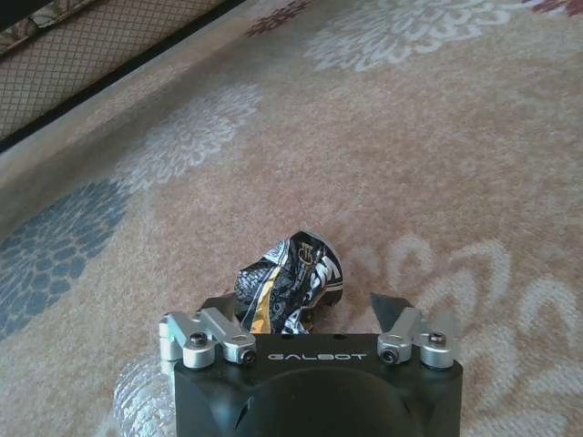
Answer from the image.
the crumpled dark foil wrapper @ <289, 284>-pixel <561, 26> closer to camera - the crumpled dark foil wrapper @ <289, 284>
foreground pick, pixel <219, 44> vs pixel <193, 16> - pixel <219, 44>
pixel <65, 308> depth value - 445 mm
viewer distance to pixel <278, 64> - 743 mm
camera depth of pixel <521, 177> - 288 mm
